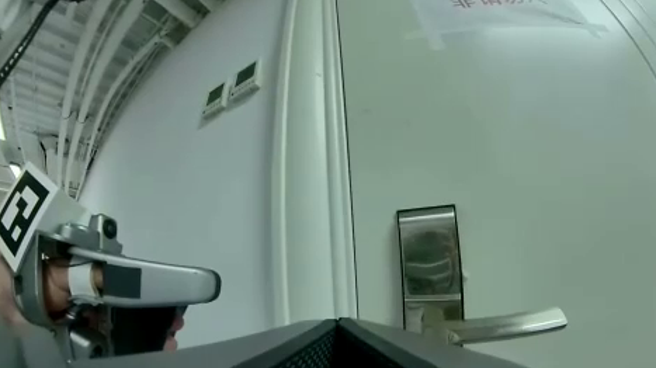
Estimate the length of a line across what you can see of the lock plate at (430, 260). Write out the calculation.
Actual span ≈ 6.7 cm
Opposite edges: (401, 270), (460, 266)
Span in pixels = √((460 - 401)² + (270 - 266)²) = 59 px
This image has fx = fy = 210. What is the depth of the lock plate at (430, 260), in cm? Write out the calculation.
Depth = focal length · actual span / span in pixels = 210 · 6.7 / 59 = 23.8 cm
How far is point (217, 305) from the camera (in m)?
0.36
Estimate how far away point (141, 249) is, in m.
0.56
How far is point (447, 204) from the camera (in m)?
0.23
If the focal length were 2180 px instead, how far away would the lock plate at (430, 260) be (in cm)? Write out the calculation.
Depth = focal length · actual span / span in pixels = 2180 · 6.7 / 59 = 247.6 cm
